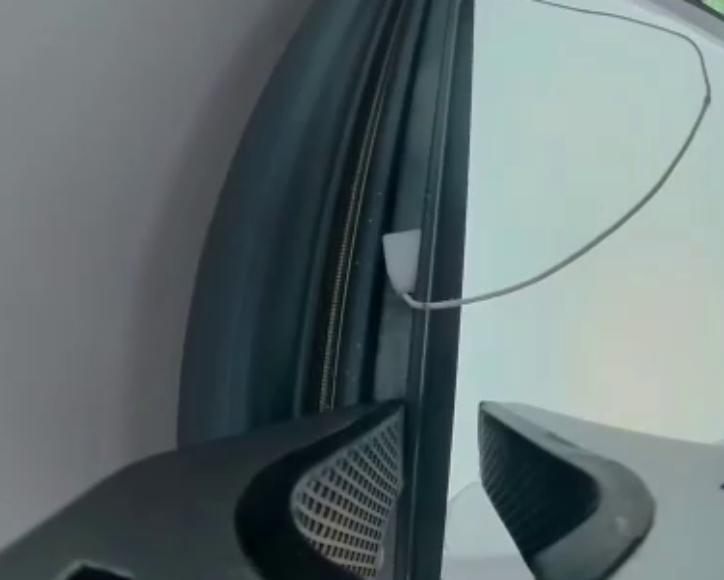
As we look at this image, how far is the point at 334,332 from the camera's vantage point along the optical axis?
12.0 centimetres

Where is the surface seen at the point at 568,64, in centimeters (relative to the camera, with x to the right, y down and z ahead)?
(22.3, -26.1, 21.6)

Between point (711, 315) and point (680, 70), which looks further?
point (680, 70)

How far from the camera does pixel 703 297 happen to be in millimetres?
153

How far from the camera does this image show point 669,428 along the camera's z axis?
14.8cm

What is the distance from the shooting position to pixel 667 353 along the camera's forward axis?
0.158 m

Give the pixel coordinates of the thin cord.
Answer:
(653, 189)

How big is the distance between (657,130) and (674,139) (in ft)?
0.086

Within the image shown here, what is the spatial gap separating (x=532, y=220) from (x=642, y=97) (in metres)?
0.245

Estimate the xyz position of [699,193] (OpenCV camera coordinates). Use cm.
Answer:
(34.9, -9.6, 16.3)

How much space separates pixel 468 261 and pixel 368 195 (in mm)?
117

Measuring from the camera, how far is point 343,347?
0.118m

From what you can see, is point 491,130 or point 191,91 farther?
point 491,130

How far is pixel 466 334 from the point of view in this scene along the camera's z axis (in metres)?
0.201

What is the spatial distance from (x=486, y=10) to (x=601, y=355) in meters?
0.431

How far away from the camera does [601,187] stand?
0.192 metres

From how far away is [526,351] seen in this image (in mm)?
189
